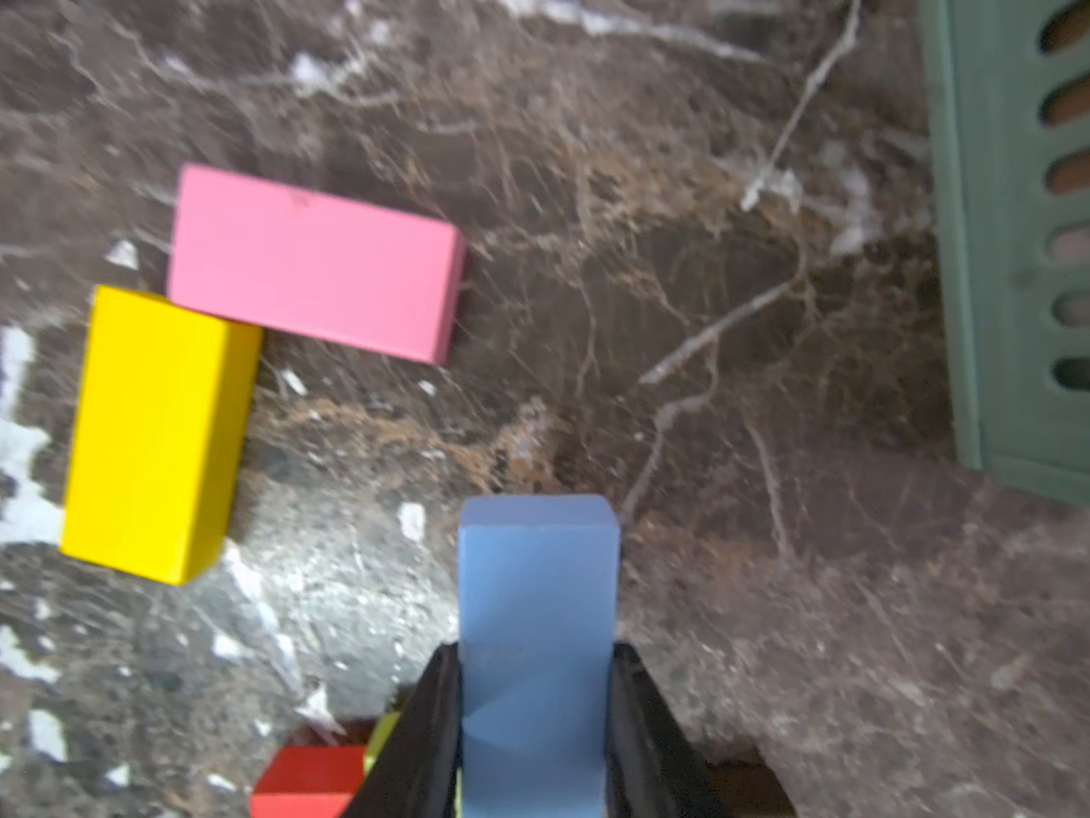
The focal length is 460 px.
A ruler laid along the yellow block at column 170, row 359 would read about 59 millimeters.
